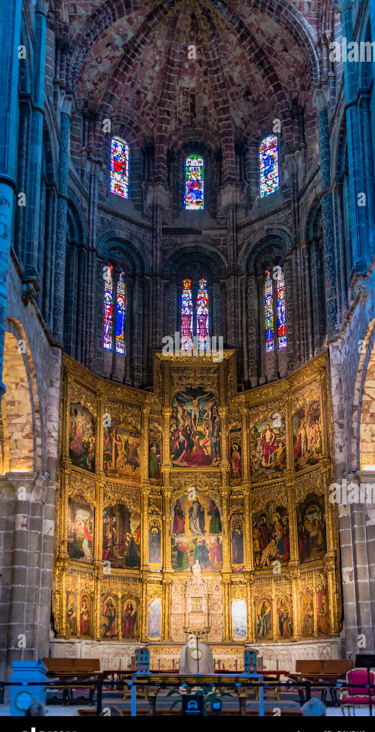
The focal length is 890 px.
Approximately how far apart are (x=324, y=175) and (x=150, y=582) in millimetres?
14473

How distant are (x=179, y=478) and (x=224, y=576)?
3.75 m

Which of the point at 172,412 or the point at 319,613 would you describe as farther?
the point at 172,412

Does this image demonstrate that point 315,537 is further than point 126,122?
No

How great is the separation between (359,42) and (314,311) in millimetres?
9666

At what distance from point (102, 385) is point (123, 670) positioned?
30.2 ft

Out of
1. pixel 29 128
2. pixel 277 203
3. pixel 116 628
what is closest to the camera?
pixel 29 128

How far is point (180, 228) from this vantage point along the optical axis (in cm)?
3527

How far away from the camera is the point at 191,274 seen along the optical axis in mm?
35188

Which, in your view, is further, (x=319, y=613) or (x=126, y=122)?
(x=126, y=122)

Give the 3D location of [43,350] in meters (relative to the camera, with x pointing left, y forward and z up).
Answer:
(4.09, 25.34, 0.45)

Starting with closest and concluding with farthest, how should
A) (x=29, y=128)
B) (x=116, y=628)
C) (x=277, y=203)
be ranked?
(x=29, y=128) < (x=116, y=628) < (x=277, y=203)

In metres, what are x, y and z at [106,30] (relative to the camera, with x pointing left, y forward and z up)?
(2.99, 32.75, 12.34)

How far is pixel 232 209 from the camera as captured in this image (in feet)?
115

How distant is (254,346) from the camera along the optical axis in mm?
33025

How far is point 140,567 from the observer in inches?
1168

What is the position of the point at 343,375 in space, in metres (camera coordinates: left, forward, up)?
(-4.56, 25.91, -0.28)

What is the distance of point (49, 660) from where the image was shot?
74.0ft

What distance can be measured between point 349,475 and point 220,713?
925 cm

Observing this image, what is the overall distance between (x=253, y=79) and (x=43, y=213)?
12859 mm

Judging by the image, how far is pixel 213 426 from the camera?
105ft

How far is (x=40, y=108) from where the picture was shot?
23912 mm

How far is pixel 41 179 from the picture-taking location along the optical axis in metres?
26.6
